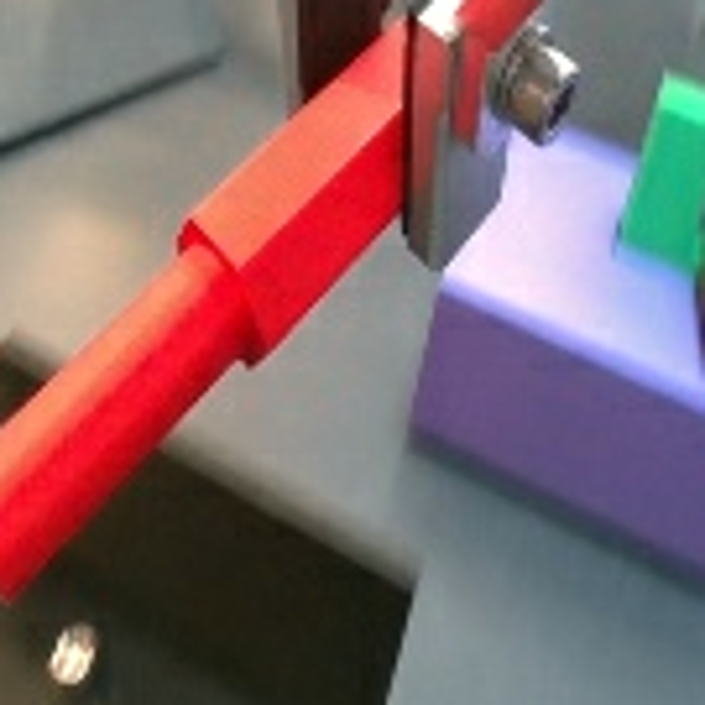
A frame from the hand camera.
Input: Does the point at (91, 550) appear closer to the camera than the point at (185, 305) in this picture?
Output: Nope.
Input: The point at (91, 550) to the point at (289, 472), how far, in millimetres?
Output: Estimated: 87mm.
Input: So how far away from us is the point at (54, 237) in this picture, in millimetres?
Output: It's 368mm away.
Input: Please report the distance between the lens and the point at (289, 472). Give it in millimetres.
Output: I'd say 294mm.
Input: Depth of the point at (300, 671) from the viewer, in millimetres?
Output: Approximately 210mm.
